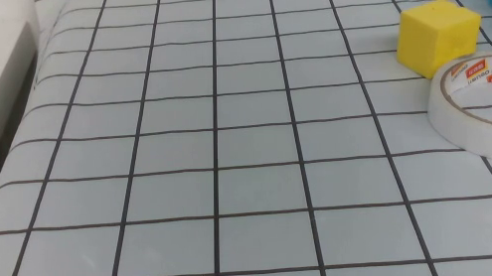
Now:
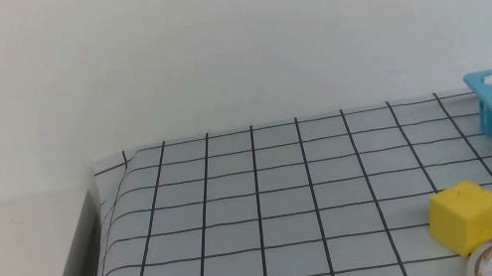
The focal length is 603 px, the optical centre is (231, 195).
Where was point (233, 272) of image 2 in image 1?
[179, 85]
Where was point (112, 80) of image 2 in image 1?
out of view
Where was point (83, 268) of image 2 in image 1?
[18, 97]
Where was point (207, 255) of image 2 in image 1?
[152, 70]
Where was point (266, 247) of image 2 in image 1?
[219, 65]
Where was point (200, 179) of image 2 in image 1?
[152, 3]
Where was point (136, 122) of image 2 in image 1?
out of view
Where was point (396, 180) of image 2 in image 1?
[365, 12]
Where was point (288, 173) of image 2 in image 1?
[250, 2]
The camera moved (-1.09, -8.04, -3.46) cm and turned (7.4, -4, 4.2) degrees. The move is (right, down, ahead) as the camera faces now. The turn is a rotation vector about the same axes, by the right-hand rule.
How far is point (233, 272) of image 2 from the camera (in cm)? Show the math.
In image 1: (179, 85)
Lens distortion: small
With the camera's turn undone = (179, 85) rotated by (-7.4, 4, -4.2) degrees = (217, 167)
Shift in y = 167 − 272 = -105 px
Pixels from centre = 167 − 195 = -28 px
Depth = (focal length × move down − pixels from centre × move ahead) ÷ shift = (603 × (-8.04) − (-28) × (-3.46)) ÷ (-105) = (-4848.12 − 96.88) ÷ (-105) = -4945 ÷ (-105) = 47.1 cm
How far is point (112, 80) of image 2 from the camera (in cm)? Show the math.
In image 1: out of view, so can't triangulate
Estimated depth ≈ 64.6 cm
